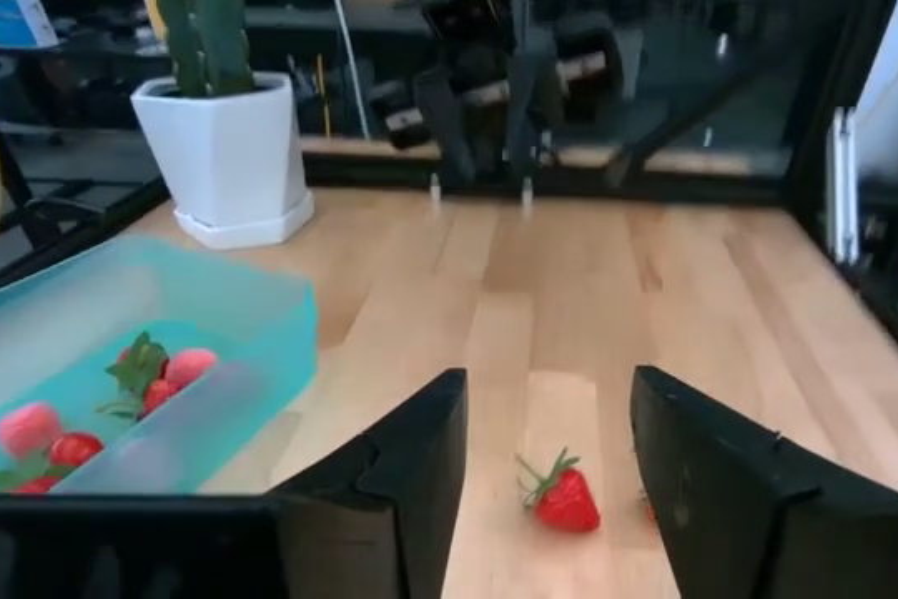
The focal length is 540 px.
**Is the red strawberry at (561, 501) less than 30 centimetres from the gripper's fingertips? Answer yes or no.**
yes

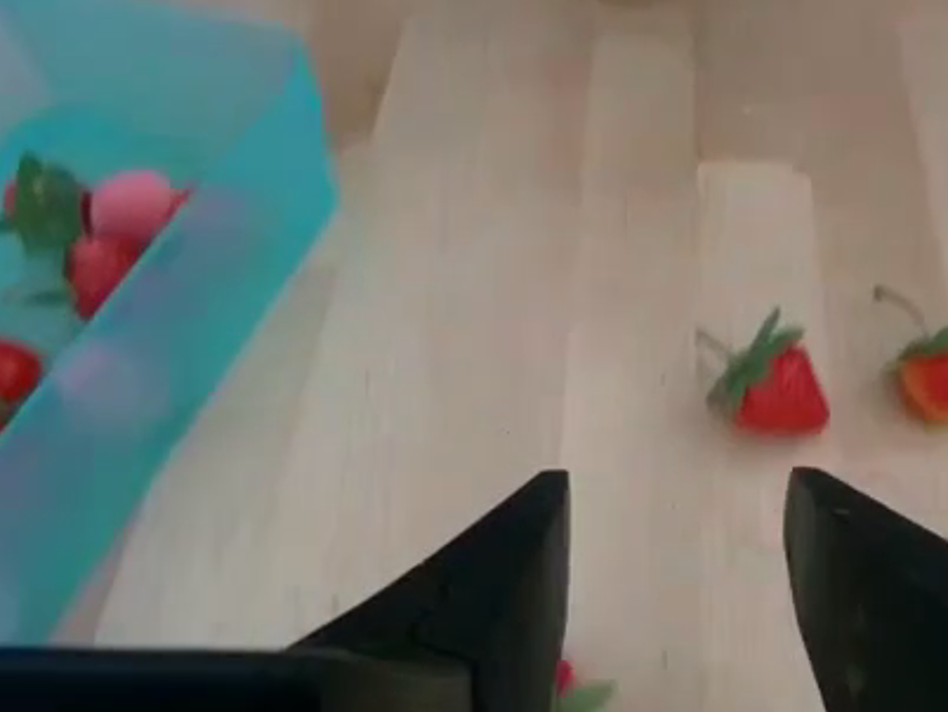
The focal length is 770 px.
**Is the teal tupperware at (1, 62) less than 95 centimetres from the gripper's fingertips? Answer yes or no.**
yes

